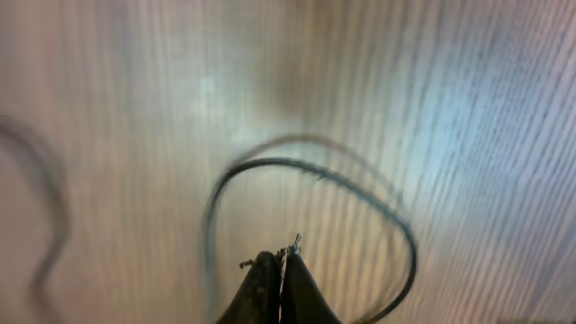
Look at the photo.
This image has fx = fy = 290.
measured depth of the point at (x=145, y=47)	16.7 centimetres
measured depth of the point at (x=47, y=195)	20.4 centimetres
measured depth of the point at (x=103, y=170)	19.7 centimetres
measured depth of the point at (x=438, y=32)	16.7 centimetres
